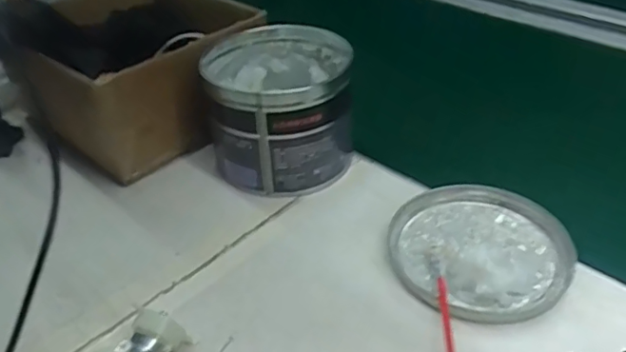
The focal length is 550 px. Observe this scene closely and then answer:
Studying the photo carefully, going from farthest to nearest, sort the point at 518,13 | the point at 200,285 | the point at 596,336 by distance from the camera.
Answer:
the point at 518,13 > the point at 200,285 > the point at 596,336

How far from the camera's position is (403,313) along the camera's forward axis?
37.6cm

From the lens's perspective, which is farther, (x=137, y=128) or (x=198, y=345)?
(x=137, y=128)

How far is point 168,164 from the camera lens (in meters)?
0.507

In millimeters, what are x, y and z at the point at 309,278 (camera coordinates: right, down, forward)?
(-2, 75, 403)

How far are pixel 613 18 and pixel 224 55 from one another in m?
0.629

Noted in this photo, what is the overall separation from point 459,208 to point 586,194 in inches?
21.65

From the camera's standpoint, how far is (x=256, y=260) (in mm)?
414

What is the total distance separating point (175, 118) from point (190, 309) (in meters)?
0.183

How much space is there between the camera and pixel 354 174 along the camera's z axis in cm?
49.3

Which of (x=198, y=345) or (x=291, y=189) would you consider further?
(x=291, y=189)

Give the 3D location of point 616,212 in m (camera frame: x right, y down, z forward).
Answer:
(0.490, 0.059, 0.887)

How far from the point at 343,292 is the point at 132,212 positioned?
20.8 cm

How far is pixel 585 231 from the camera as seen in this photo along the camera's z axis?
903mm

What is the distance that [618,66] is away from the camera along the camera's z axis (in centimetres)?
86.2

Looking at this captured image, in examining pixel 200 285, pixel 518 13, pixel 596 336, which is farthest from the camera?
pixel 518 13

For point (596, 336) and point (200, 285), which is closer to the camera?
point (596, 336)

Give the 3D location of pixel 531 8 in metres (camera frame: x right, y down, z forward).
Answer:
(0.329, -0.253, 0.827)

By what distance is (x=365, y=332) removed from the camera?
36.5 centimetres

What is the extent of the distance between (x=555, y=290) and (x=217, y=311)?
233mm

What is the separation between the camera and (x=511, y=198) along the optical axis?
452mm

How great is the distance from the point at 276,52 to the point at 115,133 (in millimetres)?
168

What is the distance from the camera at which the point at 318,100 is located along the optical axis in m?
0.437
